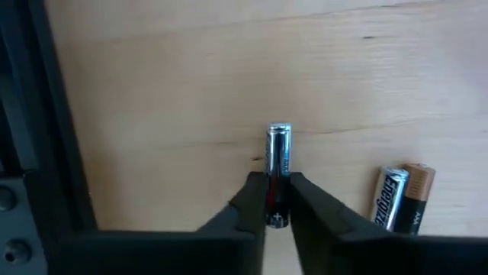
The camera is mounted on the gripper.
Prompt: How much does the silvery battery measure along its longest side?
Response: About 1.6 in.

Prompt: Quick one: depth of the silvery battery?
Response: About 3.7 in.

